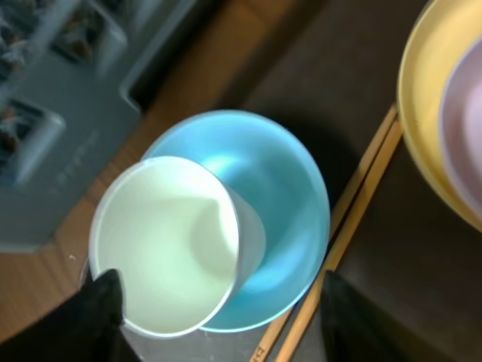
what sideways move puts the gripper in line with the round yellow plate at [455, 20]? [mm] Right 137 millimeters
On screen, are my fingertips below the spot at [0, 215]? Yes
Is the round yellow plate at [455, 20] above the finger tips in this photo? Yes
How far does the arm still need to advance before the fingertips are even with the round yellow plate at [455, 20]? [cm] 13.7 centimeters
